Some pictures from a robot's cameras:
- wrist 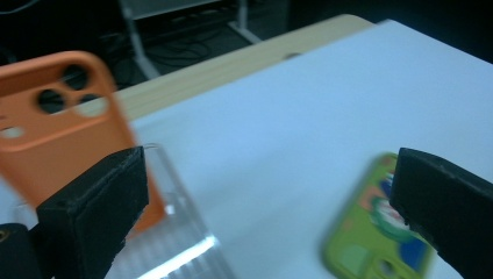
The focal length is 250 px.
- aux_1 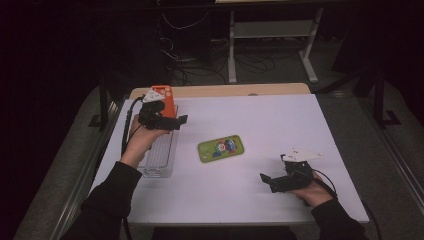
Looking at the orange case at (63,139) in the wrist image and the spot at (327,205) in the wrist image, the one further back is the spot at (327,205) in the wrist image.
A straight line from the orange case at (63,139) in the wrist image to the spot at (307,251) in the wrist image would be 20.4 centimetres long.
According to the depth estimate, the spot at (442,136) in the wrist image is 31.4 centimetres from the camera.
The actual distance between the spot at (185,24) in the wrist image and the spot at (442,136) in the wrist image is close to 187.3 centimetres.
